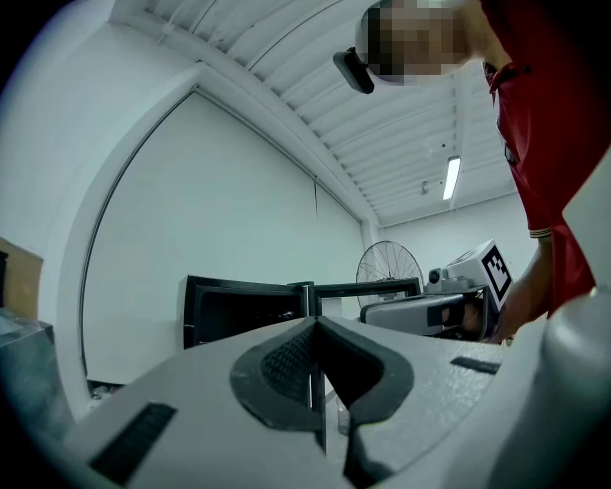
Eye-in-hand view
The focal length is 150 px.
[request] Tell me the distance between the spot at pixel (x=316, y=251) and the spot at pixel (x=391, y=145). Give it in m.
[reply] 1.92
[request] Tell me the distance from the camera to the spot at pixel (x=263, y=186). Give it in m.
[reply] 1.33
[request] Find the real distance, not the image one, between the spot at pixel (x=190, y=124) and the spot at pixel (x=312, y=121). Give it in m.
[reply] 1.38
[request] hey which is further back, the spot at pixel (x=190, y=124) or the spot at pixel (x=312, y=121)
[reply] spot at pixel (x=312, y=121)
